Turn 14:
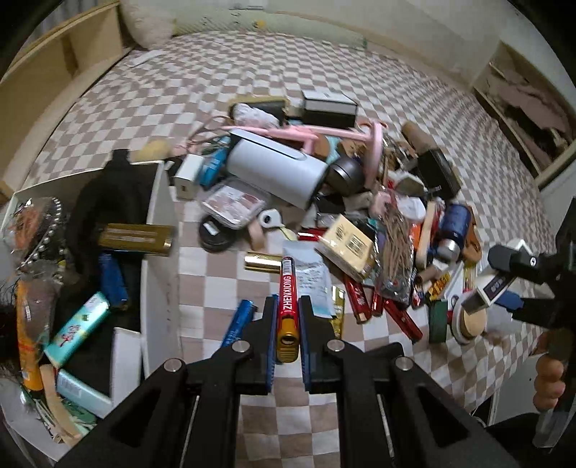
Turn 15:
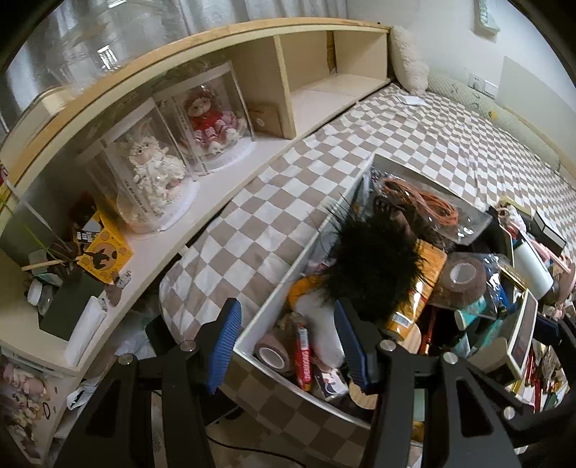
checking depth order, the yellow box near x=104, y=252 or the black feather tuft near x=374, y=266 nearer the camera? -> The black feather tuft
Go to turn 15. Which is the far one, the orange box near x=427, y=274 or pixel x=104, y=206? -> Pixel x=104, y=206
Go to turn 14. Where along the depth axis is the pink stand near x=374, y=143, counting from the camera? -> 22.9 centimetres
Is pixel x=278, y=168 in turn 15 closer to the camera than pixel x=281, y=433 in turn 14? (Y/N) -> N
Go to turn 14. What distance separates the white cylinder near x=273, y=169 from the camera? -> 24.4 centimetres
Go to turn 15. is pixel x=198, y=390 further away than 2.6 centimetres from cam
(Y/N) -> Y
